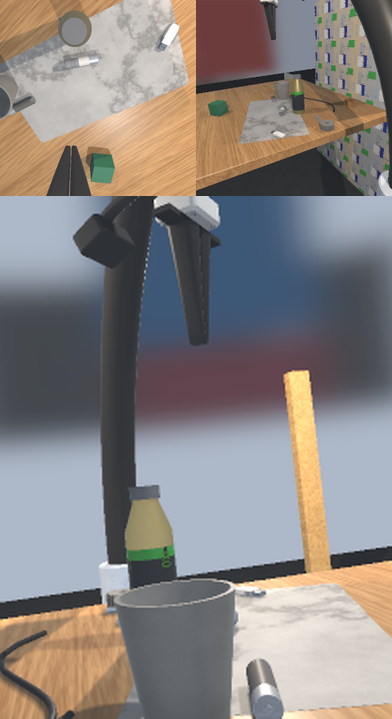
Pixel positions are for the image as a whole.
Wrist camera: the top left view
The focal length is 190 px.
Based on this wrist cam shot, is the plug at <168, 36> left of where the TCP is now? no
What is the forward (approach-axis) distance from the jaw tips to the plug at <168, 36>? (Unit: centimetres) 26.8
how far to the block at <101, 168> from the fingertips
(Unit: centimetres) 32.4
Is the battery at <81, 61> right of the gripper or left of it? right
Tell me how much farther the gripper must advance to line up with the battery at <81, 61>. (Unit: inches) 10.1
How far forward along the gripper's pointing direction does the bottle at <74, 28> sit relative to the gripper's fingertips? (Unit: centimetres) 12.8
